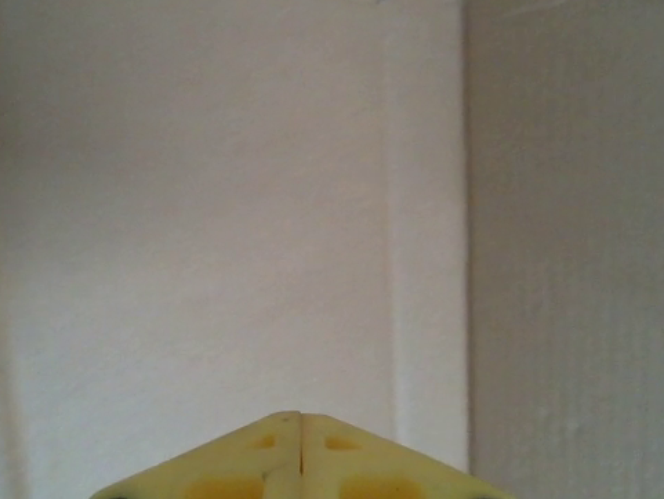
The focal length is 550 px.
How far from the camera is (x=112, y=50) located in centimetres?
20.2

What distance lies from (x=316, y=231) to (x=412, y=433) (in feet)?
0.401

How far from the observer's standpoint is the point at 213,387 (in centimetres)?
21.9

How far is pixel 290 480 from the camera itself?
6.9cm

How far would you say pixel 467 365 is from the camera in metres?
0.332

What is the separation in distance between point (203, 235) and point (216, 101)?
5.9 cm

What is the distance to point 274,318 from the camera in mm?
242

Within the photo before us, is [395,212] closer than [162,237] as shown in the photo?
No

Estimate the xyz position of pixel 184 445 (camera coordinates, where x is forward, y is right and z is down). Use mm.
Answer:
(208, -57, 76)

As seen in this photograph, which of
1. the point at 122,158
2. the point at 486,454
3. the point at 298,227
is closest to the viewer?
the point at 122,158

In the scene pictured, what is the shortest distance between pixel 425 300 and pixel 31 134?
215mm

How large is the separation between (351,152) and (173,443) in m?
0.161

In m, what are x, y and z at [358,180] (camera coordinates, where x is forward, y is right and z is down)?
(0.283, 0.013, -0.036)

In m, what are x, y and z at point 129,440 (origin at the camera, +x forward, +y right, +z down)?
(0.194, -0.074, 0.069)

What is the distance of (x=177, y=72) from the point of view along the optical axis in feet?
0.721

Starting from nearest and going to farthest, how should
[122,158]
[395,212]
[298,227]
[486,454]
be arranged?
[122,158] → [298,227] → [395,212] → [486,454]

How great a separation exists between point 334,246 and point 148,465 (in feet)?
0.421

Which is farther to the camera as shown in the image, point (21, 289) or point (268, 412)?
point (268, 412)

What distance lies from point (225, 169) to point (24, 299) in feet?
0.313

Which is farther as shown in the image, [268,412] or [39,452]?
[268,412]

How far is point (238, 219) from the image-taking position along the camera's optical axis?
234 mm

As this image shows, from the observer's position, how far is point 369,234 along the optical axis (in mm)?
286

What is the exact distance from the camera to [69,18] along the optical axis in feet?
0.629
